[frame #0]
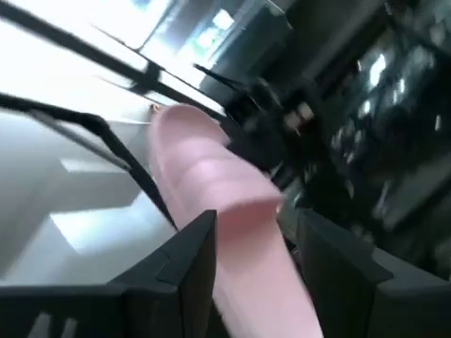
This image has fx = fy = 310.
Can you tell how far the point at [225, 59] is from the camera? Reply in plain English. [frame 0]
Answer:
The point at [225, 59] is at a depth of 319cm.
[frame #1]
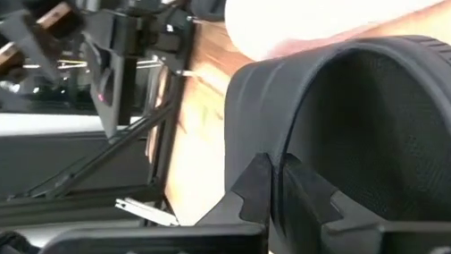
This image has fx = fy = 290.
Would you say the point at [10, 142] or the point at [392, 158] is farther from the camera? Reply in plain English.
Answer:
Checking the point at [10, 142] against the point at [392, 158], the farther from the camera turns out to be the point at [10, 142].
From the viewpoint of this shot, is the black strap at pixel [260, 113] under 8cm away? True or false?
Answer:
false
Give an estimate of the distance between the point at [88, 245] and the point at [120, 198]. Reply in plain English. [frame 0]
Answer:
Going straight from the point at [88, 245] to the point at [120, 198] covers 82cm.
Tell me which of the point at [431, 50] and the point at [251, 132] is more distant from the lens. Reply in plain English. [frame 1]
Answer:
Depth comparison of the point at [431, 50] and the point at [251, 132]: the farther is the point at [251, 132].
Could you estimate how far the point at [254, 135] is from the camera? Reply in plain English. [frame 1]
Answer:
Along the camera's viewing axis, the point at [254, 135] is 13cm out.
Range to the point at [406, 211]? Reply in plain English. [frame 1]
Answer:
Looking through the camera, the point at [406, 211] is about 11cm away.
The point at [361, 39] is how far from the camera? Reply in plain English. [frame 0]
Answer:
The camera sees the point at [361, 39] at a depth of 364cm.
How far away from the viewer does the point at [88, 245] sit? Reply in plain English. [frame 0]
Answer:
Relative to the camera, the point at [88, 245] sits at a depth of 328cm.
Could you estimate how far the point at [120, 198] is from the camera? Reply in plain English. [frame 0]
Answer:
The point at [120, 198] is at a depth of 396cm.
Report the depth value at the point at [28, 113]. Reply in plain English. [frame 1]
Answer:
Relative to the camera, the point at [28, 113] sits at a depth of 334cm.
